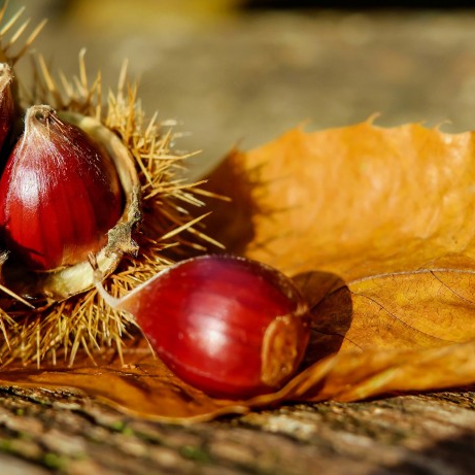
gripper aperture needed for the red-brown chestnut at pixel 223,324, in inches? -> 0.9 in
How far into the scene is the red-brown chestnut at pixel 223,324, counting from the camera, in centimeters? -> 18.1 cm
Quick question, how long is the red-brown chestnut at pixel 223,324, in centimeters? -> 3.5 cm
